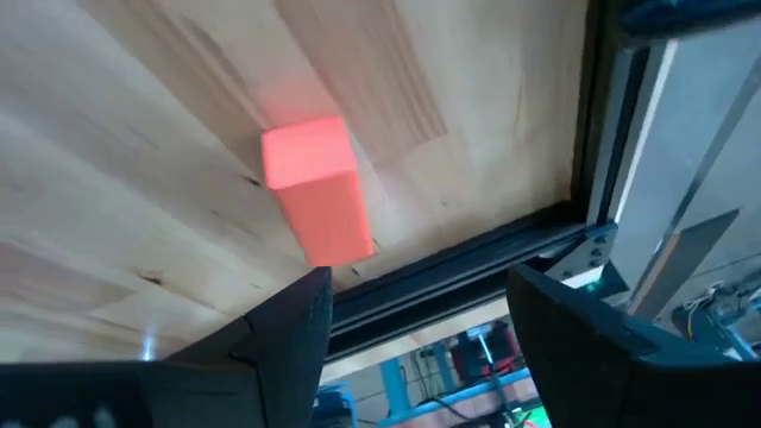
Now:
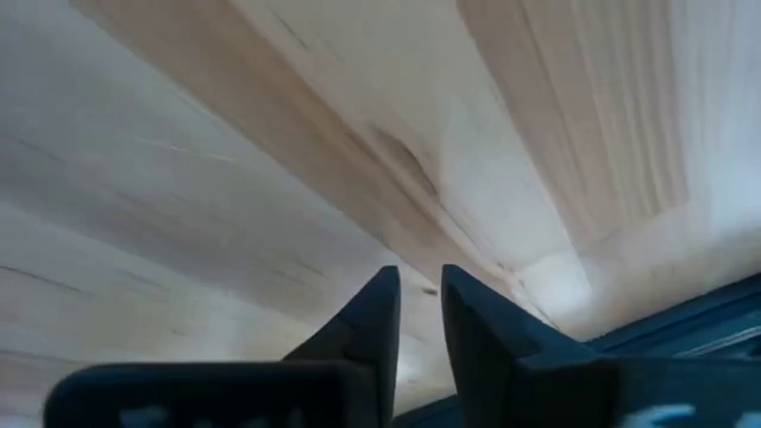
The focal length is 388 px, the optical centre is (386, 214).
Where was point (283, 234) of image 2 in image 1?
[113, 99]
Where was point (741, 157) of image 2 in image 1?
[473, 101]
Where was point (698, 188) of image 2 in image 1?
[452, 123]
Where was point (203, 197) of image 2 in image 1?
[35, 47]
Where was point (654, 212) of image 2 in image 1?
[424, 139]
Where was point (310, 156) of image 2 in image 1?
[130, 29]
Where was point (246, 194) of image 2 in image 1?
[76, 52]
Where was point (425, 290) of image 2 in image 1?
[249, 182]
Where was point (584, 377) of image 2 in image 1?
on the gripper
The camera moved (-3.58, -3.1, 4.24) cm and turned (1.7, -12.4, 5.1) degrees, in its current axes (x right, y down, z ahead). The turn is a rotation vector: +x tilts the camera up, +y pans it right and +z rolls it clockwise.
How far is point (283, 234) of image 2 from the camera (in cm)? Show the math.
In image 1: (113, 99)
Lens distortion: small
Corrected for the turn = (113, 99) rotated by (-1.7, 12.4, -5.1) degrees = (218, 142)
Parallax in y = 142 - 234 = -92 px
Pixels from centre = 142 - 214 = -72 px
Depth = (focal length * move down - pixels from centre * move ahead) / parallax = (388 * (-3.1) - (-72) * 4.24) / (-92) = (-1202.8 - (-305.28)) / (-92) = -897.52 / (-92) = 9.8 cm
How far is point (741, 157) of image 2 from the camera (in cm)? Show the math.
In image 1: (473, 101)
Lens distortion: small
Corrected for the turn = (473, 101) rotated by (-1.7, 12.4, -5.1) degrees = (555, 94)
Parallax in x = 555 - 741 = -186 px
Pixels from centre = 555 - 386 = 169 px
Depth = (focal length * move right - pixels from centre * move ahead) / parallax = (388 * (-3.58) - 169 * 4.24) / (-186) = (-1389.04 - 716.56) / (-186) = -2105.6 / (-186) = 11.3 cm
